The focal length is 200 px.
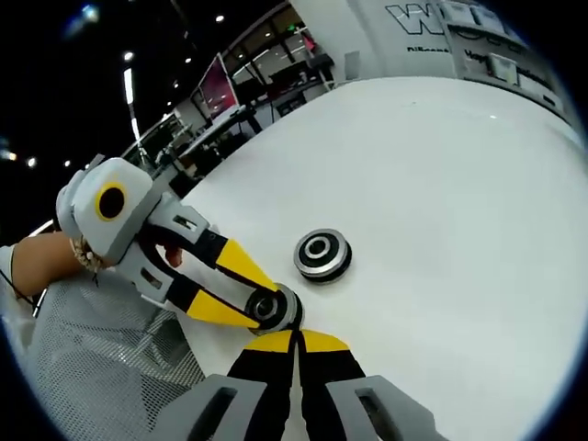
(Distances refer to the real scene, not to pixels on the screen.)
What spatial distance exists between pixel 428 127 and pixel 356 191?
0.204m

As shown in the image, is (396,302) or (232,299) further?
(232,299)

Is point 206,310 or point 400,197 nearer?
point 206,310

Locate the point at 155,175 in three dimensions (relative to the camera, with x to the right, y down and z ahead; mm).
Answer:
(-2984, -1276, 3189)

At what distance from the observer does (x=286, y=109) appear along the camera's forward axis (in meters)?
1.844

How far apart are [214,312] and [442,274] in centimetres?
15.8

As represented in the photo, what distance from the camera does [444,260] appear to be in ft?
0.359

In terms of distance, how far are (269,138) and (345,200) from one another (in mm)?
404

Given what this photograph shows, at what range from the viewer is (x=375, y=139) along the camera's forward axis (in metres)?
0.257

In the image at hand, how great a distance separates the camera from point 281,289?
5.33 inches

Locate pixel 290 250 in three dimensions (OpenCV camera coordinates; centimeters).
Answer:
(-0.5, 1.4, 18.2)

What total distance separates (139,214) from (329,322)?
0.531 feet

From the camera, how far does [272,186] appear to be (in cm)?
28.2

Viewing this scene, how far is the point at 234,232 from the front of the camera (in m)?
0.244

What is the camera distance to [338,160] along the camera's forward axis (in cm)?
25.6

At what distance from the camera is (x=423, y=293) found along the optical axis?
0.343 feet

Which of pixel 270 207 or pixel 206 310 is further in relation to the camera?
pixel 270 207

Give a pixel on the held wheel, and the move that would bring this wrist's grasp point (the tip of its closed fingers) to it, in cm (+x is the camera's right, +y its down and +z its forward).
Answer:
[273, 309], offset (-2.0, -1.1, 0.1)
